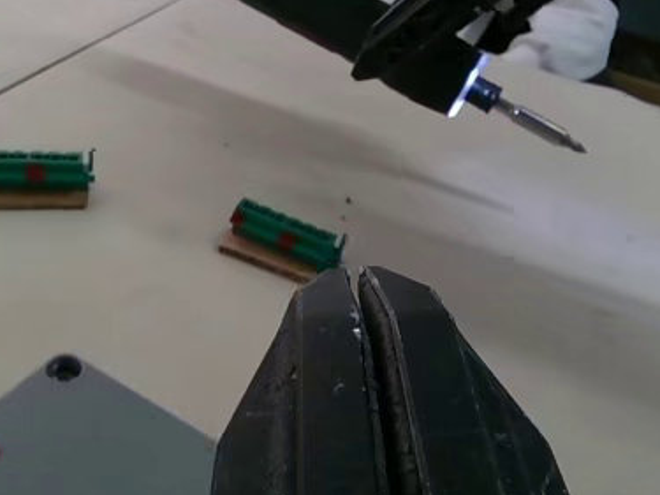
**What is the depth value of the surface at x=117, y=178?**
Approximately 31.2 centimetres

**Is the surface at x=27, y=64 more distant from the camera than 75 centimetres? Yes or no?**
No

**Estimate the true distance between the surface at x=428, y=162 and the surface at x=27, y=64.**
Approximately 22.9 centimetres

